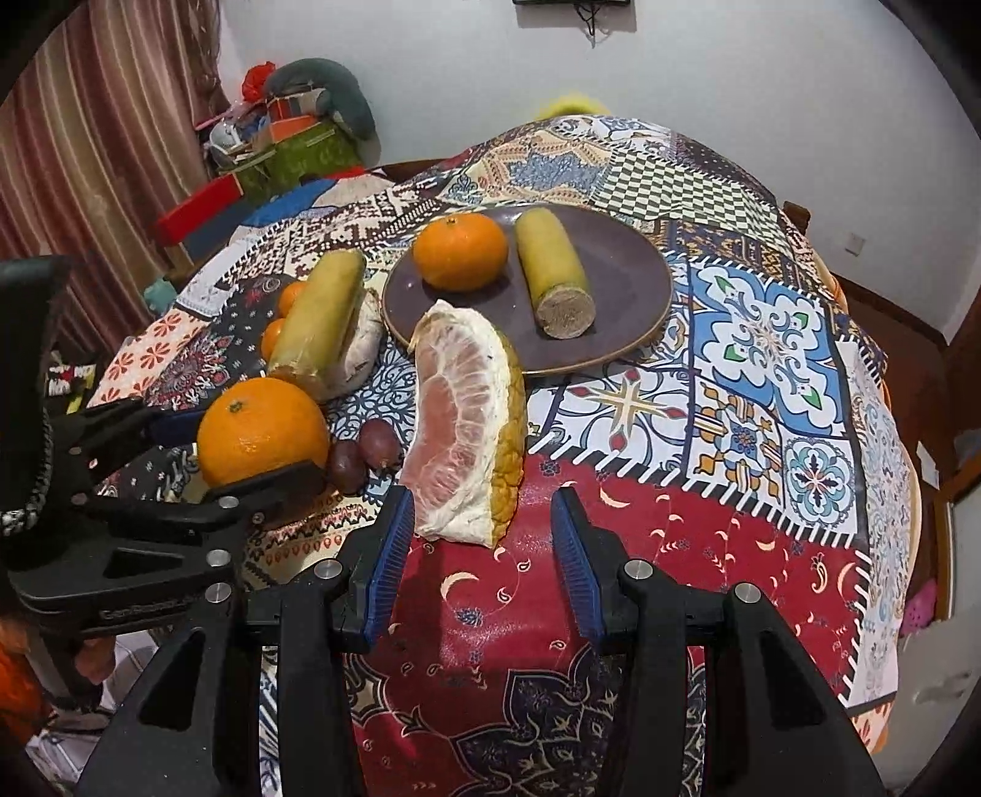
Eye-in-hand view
Input: If a function returns true when its first argument is nearer the camera, does `check(the small orange @ column 461, row 250, the pomelo wedge)` return true?
Output: no
Input: If only a small saucer is free to put one down on, which would fit on it more easily, the dark reddish fruit @ column 379, row 444 or the small orange @ column 461, row 250?
Output: the dark reddish fruit
Input: If someone wrongly assumed the small orange @ column 461, row 250 and the pomelo wedge were equally far from the camera, would they overestimate or underestimate how big the pomelo wedge is compared with the small orange @ column 461, row 250?
Output: overestimate
